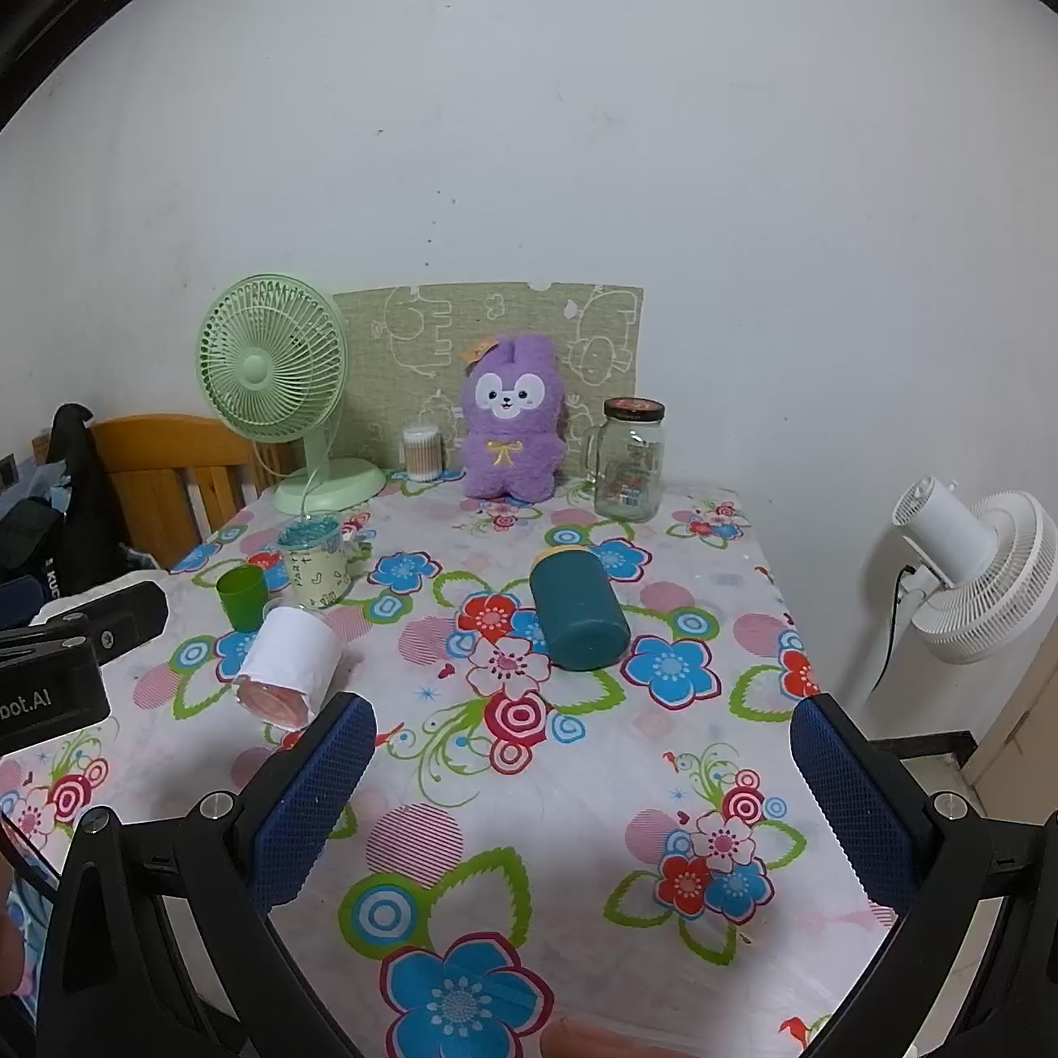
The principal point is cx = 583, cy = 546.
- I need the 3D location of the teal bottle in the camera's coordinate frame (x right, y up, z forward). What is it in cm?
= (-0.3, -4.3, 37.7)
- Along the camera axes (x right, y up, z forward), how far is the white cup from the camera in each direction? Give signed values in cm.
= (-20.1, -7.5, 29.6)
